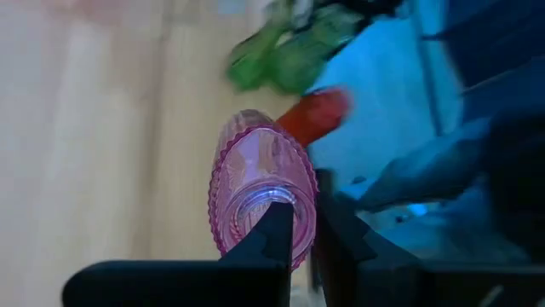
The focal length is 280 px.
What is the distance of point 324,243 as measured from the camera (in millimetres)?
82

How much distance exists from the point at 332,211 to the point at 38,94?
0.40m

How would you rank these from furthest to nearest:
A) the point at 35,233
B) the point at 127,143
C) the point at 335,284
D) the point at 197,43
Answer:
the point at 197,43 → the point at 127,143 → the point at 35,233 → the point at 335,284

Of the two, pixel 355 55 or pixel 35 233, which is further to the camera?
pixel 355 55

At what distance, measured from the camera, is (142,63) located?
39.1cm

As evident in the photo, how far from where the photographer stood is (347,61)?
1756 millimetres

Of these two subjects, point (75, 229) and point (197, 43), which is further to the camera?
point (197, 43)

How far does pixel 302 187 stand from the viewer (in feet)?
0.35

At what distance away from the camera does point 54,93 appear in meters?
0.34

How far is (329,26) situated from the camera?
12.60 inches

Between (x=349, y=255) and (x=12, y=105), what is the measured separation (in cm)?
41.4

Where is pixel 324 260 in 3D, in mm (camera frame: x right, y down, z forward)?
(15, 31, 81)

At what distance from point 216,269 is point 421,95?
7.486ft

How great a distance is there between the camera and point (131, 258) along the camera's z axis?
12.90 inches

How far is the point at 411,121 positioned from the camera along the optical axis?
1868 mm

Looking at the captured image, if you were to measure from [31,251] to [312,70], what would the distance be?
15.04 inches

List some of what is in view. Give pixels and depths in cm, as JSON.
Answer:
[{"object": "pink vase", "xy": [256, 182], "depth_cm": 10.9}]

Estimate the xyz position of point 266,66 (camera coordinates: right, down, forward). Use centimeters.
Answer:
(-1.0, -12.0, 37.1)
